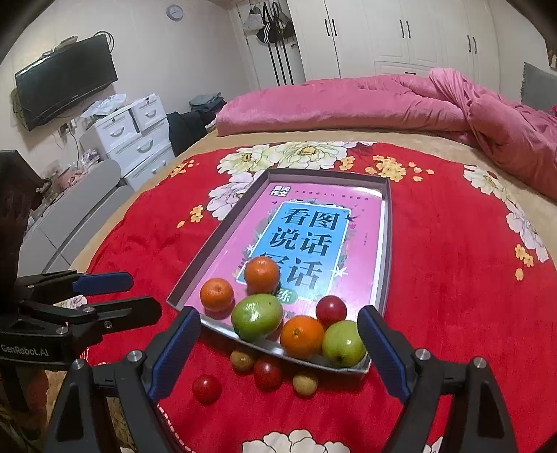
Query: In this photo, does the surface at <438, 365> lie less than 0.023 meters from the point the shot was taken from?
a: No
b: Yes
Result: a
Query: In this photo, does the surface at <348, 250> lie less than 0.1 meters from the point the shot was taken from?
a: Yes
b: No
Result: b
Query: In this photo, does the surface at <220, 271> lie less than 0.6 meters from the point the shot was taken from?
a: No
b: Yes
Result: b
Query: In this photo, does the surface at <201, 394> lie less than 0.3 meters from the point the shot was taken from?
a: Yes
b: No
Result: a
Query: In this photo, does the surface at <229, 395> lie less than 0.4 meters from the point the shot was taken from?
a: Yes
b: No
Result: a
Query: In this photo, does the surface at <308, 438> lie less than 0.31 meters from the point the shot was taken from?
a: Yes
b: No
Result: a
